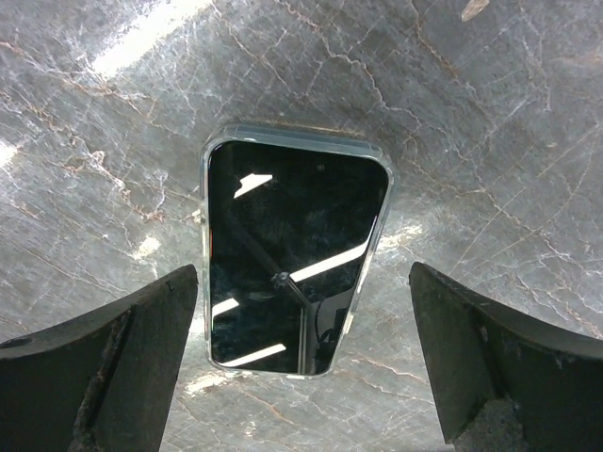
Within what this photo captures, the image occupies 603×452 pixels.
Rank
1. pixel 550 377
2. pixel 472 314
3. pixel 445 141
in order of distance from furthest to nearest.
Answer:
1. pixel 445 141
2. pixel 472 314
3. pixel 550 377

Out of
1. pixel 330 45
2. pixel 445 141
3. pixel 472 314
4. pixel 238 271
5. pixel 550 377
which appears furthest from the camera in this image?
pixel 238 271

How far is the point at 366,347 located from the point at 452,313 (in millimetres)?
125

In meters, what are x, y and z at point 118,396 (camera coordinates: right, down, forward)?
(-0.045, 0.041, 0.088)

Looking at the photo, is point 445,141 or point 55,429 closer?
point 55,429

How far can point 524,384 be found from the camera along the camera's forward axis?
0.07 m

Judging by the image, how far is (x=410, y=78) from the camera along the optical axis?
0.13m

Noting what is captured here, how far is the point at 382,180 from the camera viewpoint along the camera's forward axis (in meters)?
0.14

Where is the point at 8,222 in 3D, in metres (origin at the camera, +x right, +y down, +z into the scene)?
(-0.135, -0.002, 0.166)

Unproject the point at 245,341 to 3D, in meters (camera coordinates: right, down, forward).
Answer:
(-0.033, 0.062, 0.201)

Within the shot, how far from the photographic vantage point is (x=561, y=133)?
143 millimetres

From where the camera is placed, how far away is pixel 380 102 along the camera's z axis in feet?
0.45

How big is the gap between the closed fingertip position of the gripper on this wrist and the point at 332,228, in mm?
23

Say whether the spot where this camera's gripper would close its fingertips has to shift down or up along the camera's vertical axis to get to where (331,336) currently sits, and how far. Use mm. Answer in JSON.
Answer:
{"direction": "down", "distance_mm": 40}

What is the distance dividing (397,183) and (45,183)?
0.15 metres

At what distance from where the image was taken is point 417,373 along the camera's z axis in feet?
0.78

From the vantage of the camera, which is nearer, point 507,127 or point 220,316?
point 507,127

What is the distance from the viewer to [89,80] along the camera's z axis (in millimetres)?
130

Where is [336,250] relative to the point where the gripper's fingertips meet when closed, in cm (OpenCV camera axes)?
(1.5, -0.8, 1.4)

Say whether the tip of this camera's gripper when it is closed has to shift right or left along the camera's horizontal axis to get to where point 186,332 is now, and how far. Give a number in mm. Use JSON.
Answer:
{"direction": "left", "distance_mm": 43}

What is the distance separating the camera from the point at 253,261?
16.7 centimetres

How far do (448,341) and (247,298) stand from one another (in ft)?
0.33

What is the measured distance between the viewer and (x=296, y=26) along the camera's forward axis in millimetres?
121

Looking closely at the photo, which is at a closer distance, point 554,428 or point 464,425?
point 554,428

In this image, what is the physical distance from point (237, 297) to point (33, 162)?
103 millimetres

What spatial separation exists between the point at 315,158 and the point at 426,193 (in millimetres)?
54

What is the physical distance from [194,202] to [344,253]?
6.9 cm
